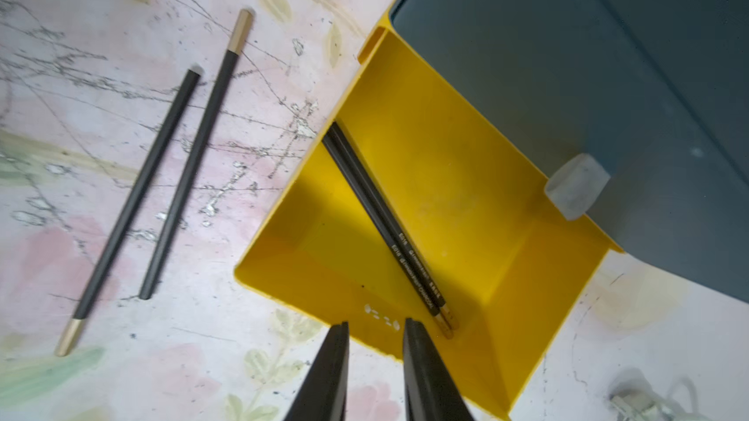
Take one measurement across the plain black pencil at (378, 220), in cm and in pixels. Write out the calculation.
True size: about 17.5 cm
Opposite edges: (325, 134), (451, 337)
Size in the image = sqrt((451 - 325)^2 + (337 - 134)^2) = 239 px
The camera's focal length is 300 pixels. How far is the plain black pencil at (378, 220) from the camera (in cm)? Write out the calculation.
Depth = focal length * true size / size in the image = 300 * 17.5 / 239 = 22.0 cm
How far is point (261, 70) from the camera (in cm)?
19.0
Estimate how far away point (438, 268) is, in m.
0.228
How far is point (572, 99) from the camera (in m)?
0.091
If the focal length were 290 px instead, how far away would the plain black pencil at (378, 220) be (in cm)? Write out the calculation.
Depth = focal length * true size / size in the image = 290 * 17.5 / 239 = 21.2 cm
